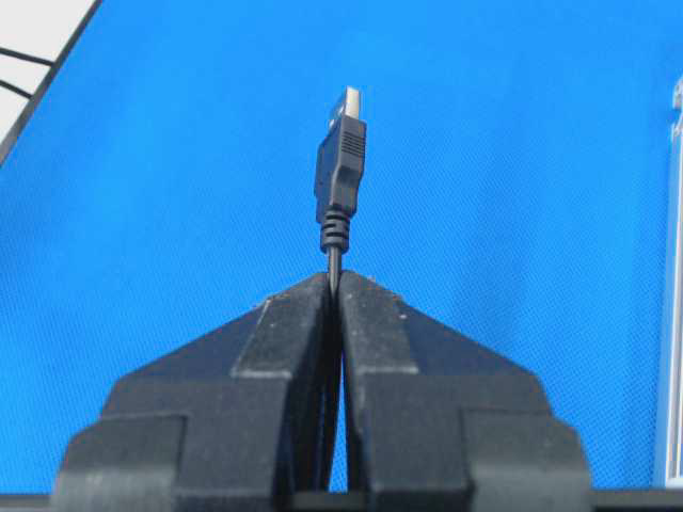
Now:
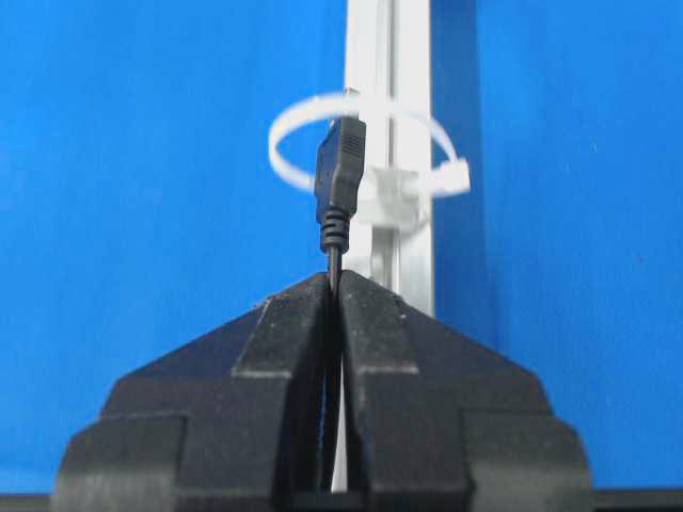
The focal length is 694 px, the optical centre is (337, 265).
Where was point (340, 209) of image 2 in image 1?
moved
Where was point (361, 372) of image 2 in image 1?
on the gripper
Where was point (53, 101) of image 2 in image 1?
hidden
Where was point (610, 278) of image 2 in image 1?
out of view
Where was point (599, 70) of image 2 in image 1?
out of view
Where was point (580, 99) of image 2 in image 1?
out of view
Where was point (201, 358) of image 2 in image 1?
on the gripper
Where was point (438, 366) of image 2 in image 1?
on the gripper
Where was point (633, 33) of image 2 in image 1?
out of view
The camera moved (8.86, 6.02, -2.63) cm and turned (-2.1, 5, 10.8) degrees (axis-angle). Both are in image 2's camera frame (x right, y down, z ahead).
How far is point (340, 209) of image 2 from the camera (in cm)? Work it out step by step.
Same point in image 1: it moved, so can't triangulate
Depth by eye ~ 14.1 cm
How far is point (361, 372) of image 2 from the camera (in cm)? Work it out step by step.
Same point in image 1: it moves with the camera, so can't triangulate
Depth by eye ~ 9.2 cm
